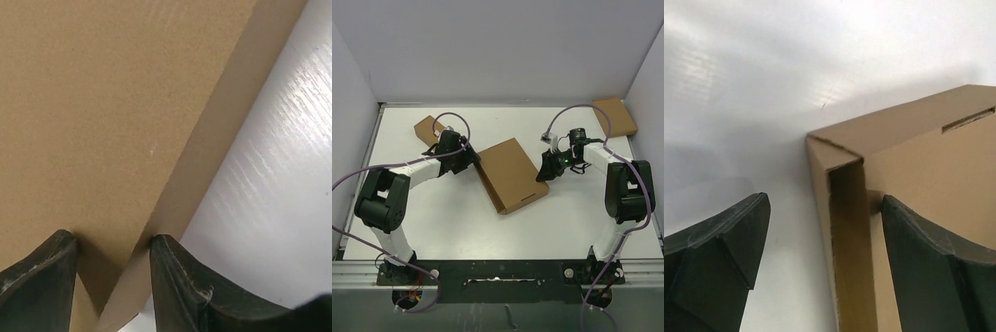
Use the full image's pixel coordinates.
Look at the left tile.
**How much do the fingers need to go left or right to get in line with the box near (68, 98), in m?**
left by 0.019 m

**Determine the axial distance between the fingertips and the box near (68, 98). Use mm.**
approximately 43 mm

